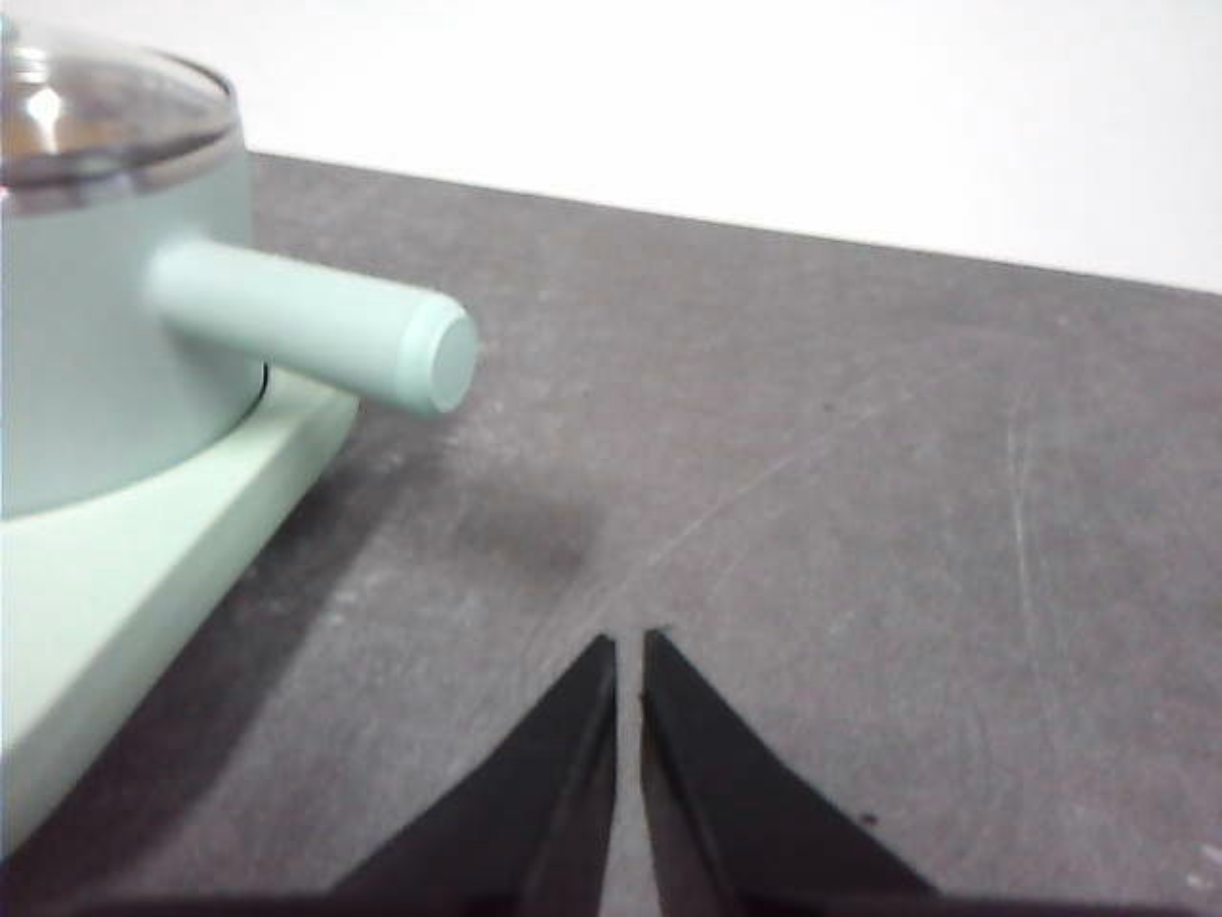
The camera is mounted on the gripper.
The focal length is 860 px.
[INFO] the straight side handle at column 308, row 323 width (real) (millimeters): 28
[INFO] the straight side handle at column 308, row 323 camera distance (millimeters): 217
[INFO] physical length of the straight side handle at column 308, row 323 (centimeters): 8.7
